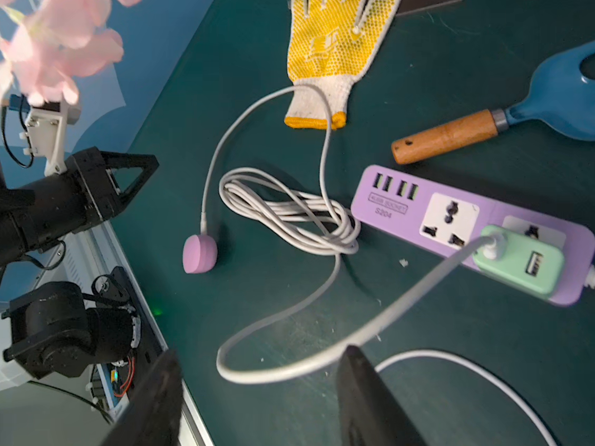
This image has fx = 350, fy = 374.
Q1. Using the camera on my hand, how far up or down is the yellow glove from where I point in millimetres? Answer in JSON. Count down as positive.
A1. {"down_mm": -35}

Q2. How far ahead of the fingertips is the yellow glove, measured along the gripper's pointing direction in millimetres? Answer in JSON.
A2. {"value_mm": 376}

Q3. left or right of the jaws: the wooden handle
Answer in JSON.
A3. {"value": "right"}

Q4. Say whether the lilac case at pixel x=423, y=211 is left of the gripper. Answer in JSON.
A4. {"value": false}

Q5. Check the distance from my fingertips to the plug at pixel x=518, y=259. Use millimetres. Answer in JSON.
A5. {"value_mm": 187}

Q6. does the gripper need to shift left to line up with the yellow glove
Answer in JSON.
A6. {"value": false}

